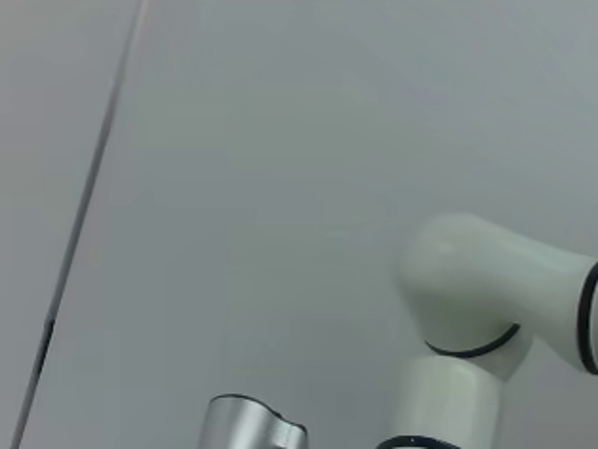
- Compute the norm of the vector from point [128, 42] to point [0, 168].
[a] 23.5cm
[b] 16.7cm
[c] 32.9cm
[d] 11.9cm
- [d] 11.9cm
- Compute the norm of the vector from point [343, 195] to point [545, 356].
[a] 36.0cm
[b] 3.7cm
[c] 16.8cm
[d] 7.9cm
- [c] 16.8cm
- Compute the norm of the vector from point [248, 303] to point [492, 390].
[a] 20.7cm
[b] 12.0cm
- [a] 20.7cm
